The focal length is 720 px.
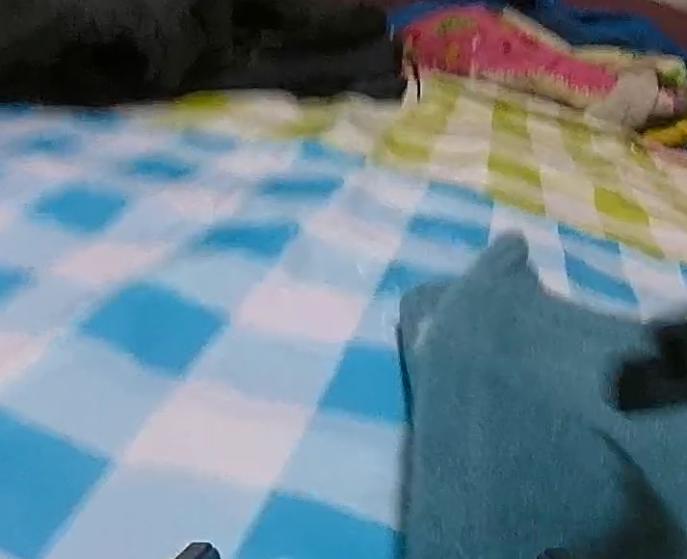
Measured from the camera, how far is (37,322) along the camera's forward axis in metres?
0.297

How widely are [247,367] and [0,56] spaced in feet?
1.631

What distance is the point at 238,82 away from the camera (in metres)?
0.786

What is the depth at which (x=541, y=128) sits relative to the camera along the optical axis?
99.3cm

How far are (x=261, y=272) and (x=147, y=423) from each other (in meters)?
0.140

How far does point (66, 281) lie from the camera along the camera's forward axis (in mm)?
336

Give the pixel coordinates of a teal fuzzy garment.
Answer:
(524, 438)

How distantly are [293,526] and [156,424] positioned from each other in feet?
0.227

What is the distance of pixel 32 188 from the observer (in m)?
0.439

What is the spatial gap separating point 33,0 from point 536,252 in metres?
0.518

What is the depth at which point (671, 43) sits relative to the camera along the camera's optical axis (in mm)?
1773

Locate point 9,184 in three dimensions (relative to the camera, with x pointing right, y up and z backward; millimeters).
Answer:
(-221, 69, -442)

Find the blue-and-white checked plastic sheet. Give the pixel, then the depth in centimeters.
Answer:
(4,341), 27.8 centimeters

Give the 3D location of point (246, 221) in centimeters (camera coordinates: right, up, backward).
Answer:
(-5.8, 3.6, -43.1)

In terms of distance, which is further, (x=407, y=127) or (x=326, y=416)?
(x=407, y=127)

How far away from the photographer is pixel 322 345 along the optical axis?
1.031 feet

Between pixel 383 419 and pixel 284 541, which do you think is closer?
pixel 284 541

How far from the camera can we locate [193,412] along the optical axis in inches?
10.07

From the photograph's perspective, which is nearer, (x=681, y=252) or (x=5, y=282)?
(x=5, y=282)
